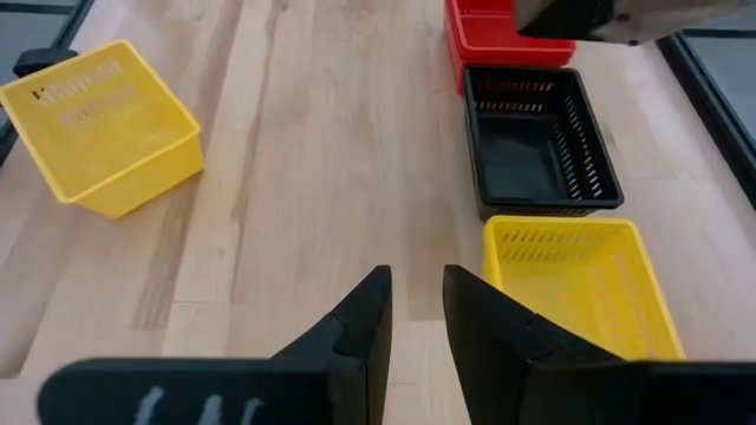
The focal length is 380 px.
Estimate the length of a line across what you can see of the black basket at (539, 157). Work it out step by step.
Real span ≈ 11.3 cm
Edges: (470, 143), (601, 138)
Span in pixels = √((601 - 470)² + (143 - 138)²) = 131 px
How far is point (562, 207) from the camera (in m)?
0.292
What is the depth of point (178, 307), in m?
0.293
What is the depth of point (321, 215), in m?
0.339
